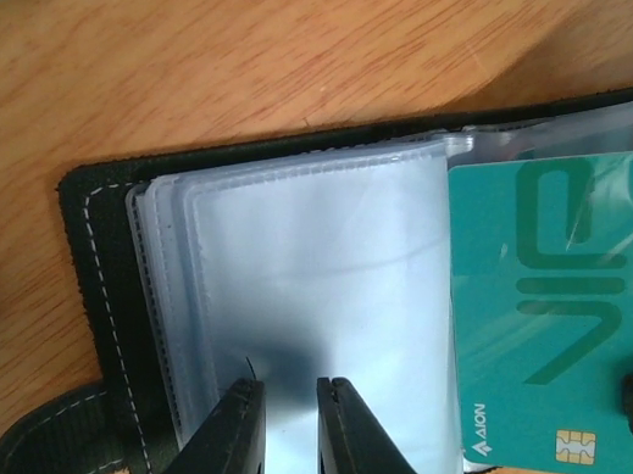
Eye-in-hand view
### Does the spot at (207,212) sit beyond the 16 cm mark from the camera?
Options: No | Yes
No

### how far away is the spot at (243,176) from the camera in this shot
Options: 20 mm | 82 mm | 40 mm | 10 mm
82 mm

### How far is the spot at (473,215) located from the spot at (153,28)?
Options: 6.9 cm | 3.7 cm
6.9 cm

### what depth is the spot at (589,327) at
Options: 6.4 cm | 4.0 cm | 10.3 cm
10.3 cm

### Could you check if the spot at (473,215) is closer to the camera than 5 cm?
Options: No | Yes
No

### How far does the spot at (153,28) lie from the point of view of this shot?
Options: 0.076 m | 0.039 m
0.076 m

